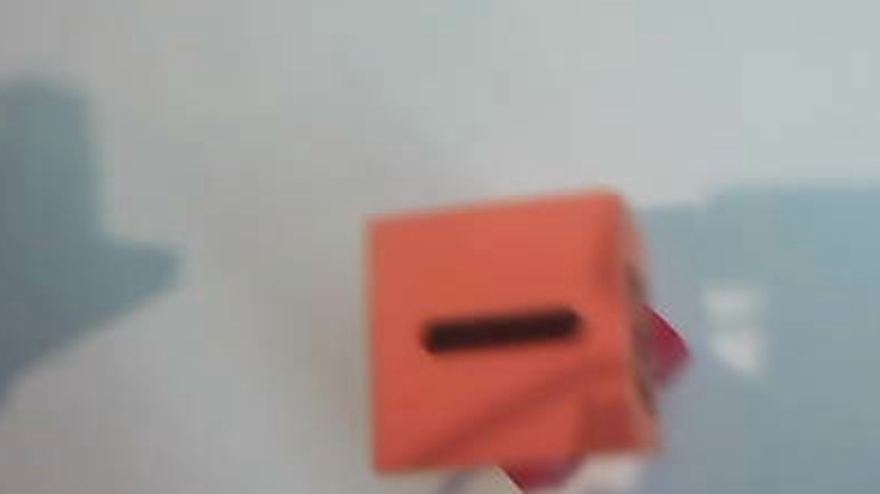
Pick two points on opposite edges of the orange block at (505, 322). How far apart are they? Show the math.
Actual size: about 4.7 cm
Edges: (495, 204), (518, 463)
Size in the image = sqrt((518 - 495)^2 + (463 - 204)^2) = 260 px
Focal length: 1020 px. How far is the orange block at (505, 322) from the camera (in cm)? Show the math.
Depth = focal length * actual size / size in the image = 1020 * 4.7 / 260 = 18.4 cm
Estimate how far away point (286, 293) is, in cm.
30.8
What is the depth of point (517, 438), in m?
0.180
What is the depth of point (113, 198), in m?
0.332
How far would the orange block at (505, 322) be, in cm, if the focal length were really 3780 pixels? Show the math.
Depth = focal length * actual size / size in the image = 3780 * 4.7 / 260 = 68.3 cm
